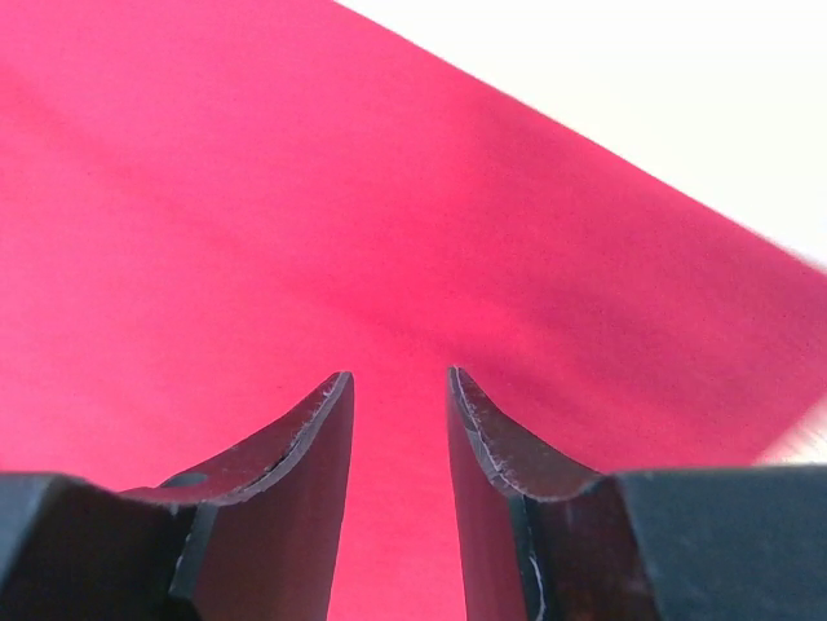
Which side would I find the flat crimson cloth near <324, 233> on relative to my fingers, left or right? left
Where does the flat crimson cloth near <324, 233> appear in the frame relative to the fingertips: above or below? above
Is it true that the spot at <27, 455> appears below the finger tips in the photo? yes
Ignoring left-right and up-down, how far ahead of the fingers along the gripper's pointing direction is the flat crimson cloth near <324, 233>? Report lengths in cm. about 8.8 cm
